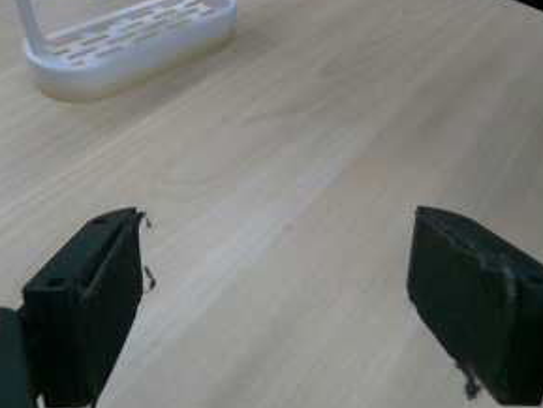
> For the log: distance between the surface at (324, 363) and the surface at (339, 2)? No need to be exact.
roughly 34 cm
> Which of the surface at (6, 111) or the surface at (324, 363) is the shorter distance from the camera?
The surface at (324, 363).
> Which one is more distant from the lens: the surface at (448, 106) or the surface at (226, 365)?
It would be the surface at (448, 106).
